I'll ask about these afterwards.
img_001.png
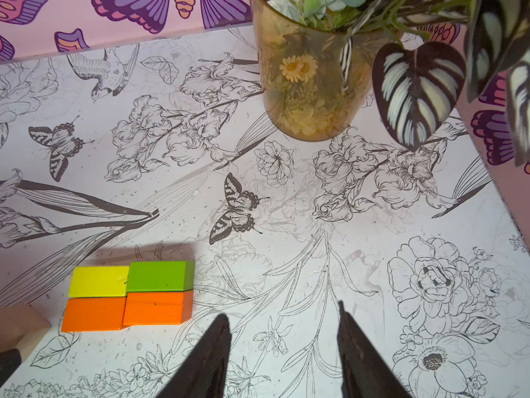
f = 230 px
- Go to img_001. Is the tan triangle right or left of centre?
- Left.
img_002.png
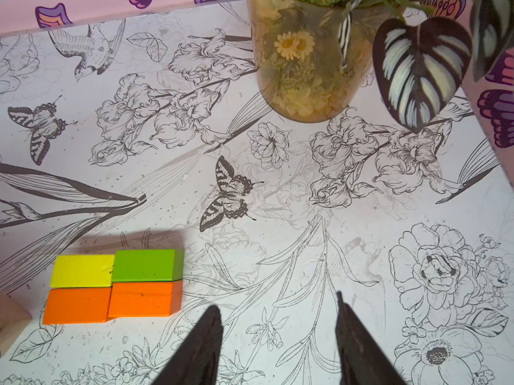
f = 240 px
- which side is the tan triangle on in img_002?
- Left.
